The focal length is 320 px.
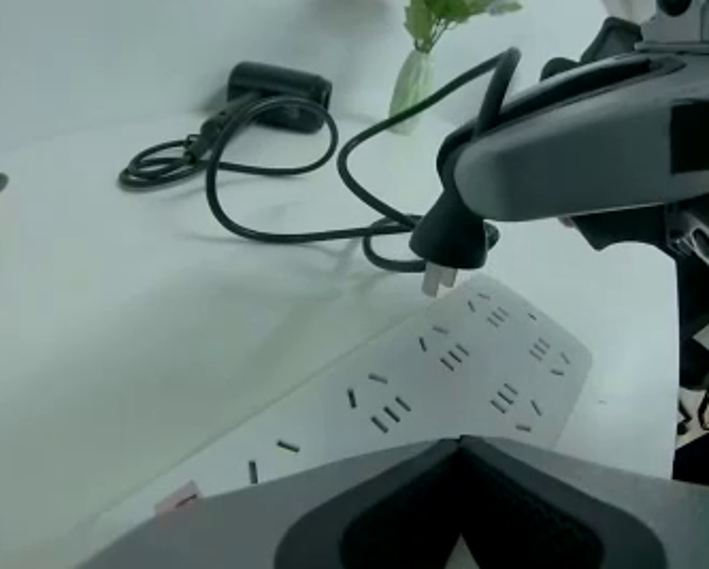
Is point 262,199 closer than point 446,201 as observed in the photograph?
No

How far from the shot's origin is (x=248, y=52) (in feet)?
1.241

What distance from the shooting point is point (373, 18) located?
430 mm

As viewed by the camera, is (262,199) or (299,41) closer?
(262,199)

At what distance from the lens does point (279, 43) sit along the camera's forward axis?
0.393 metres

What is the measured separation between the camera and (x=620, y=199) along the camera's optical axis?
0.061m

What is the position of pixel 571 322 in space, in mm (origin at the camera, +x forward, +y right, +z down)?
(183, 145, 28)

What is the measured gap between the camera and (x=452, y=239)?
3.71 inches

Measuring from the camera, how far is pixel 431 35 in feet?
1.243

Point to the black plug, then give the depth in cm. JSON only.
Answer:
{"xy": [452, 241], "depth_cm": 9.4}

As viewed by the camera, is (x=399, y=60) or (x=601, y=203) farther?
(x=399, y=60)

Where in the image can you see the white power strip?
[443,376]

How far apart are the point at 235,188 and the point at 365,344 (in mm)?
187

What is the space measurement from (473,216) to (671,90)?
0.064 meters

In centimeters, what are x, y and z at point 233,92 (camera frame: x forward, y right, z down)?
(35.4, -15.3, -21.6)

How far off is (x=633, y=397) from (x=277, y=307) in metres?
0.216

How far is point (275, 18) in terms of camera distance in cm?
36.5

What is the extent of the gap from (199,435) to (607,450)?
0.619 feet

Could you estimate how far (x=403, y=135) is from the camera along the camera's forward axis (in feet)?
1.559
